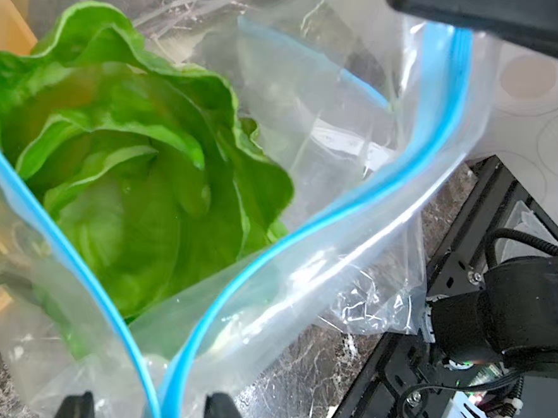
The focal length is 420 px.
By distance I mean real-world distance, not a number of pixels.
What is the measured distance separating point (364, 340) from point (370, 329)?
0.71 inches

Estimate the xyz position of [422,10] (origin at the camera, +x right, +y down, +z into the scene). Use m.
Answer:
(0.034, -0.048, 0.122)

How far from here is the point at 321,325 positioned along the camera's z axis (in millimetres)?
461

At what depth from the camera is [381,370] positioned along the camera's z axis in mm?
478

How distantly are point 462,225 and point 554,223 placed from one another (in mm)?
197

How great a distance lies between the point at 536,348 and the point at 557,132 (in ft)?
1.234

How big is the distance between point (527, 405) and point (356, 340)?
22.2cm

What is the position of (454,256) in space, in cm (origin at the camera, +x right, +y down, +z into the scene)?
(19.5, 5.0, 60.3)

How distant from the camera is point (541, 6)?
12.0cm

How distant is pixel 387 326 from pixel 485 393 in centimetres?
15.4

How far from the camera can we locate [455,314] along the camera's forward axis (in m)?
0.500

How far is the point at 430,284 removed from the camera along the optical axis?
0.566 meters

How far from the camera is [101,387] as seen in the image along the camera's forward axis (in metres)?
0.114

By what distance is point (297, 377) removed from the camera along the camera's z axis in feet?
1.394

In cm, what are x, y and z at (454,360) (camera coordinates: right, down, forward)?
(16.2, 13.9, 51.2)

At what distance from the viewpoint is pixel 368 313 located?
45.7 cm

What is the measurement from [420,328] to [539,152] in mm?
354

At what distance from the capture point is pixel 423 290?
1.604 feet
